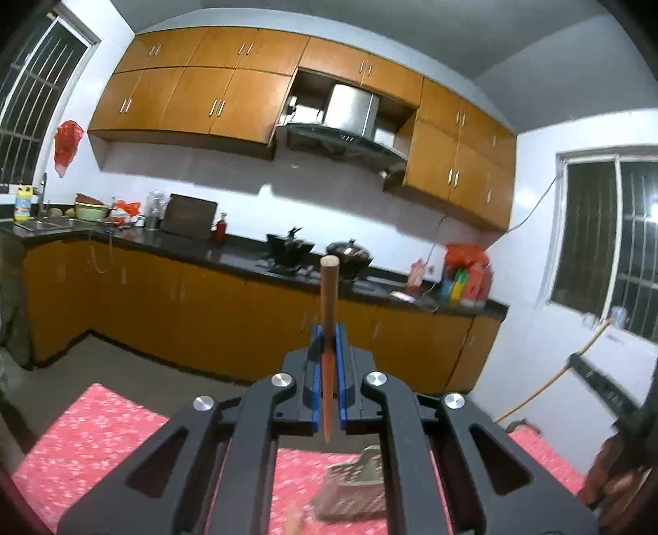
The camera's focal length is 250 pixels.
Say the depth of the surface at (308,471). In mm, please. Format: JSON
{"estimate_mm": 350}
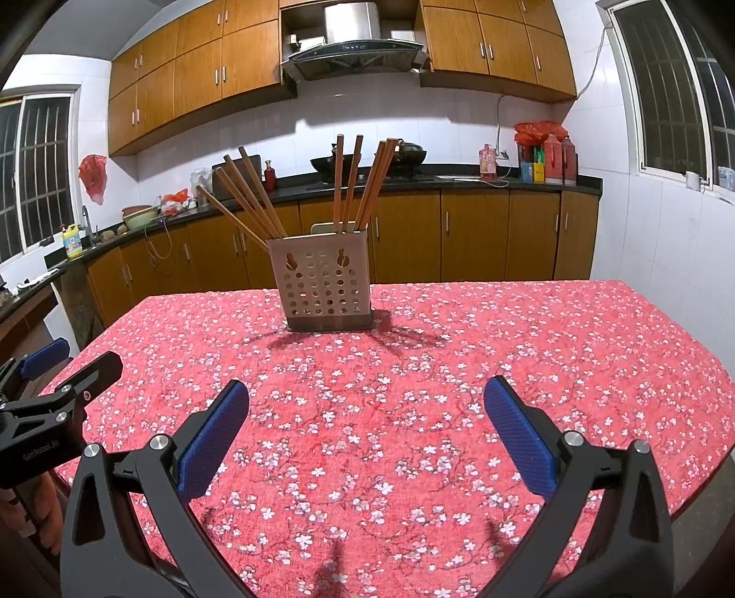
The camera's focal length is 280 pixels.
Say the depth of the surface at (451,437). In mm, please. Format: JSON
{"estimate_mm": 226}
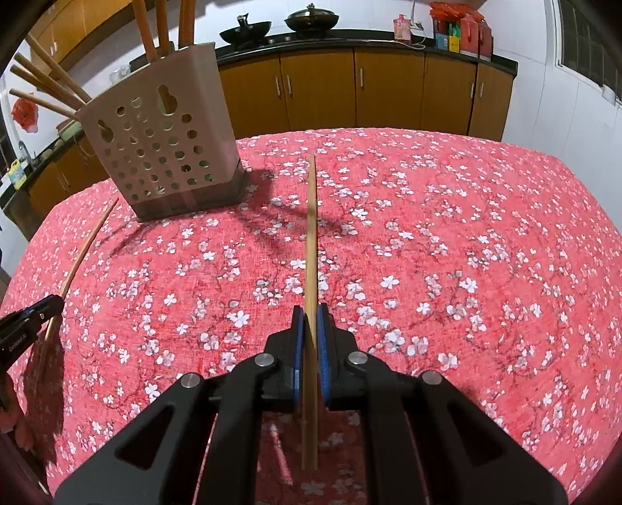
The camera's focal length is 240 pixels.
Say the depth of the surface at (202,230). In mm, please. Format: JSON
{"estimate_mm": 187}
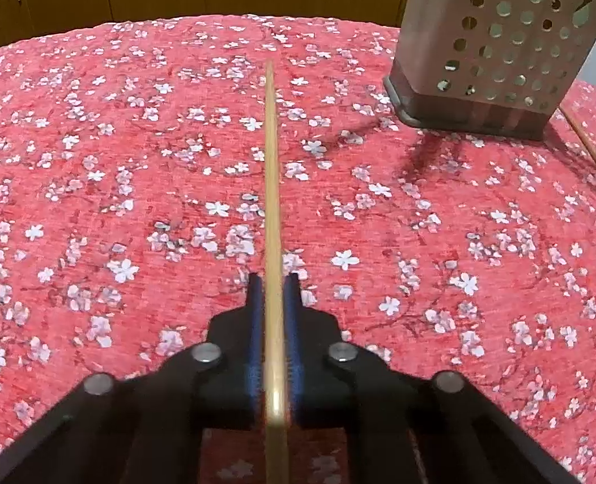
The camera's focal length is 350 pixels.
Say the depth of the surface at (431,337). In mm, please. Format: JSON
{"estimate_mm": 128}
